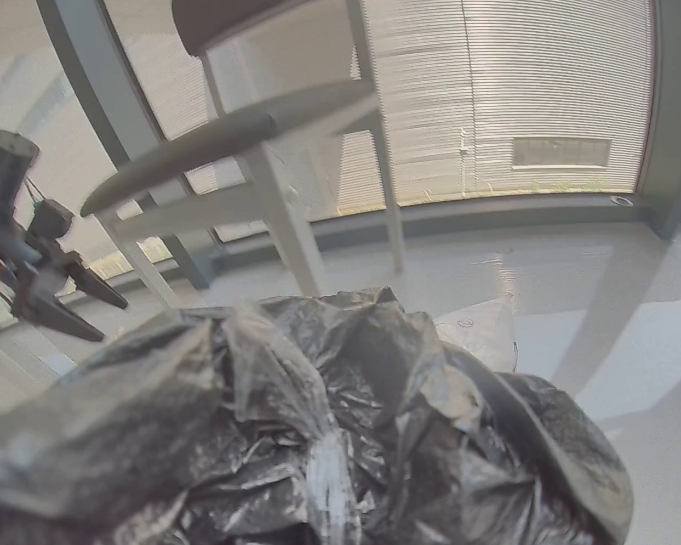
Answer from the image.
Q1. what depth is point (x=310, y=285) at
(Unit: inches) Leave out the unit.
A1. 12.0

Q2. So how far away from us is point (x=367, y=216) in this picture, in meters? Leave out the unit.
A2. 0.851

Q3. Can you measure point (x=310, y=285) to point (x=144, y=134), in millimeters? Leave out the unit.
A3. 753

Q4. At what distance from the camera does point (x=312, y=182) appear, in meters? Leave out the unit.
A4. 0.822

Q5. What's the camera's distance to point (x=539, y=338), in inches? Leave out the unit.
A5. 18.6

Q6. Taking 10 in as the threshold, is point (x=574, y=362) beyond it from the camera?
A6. yep

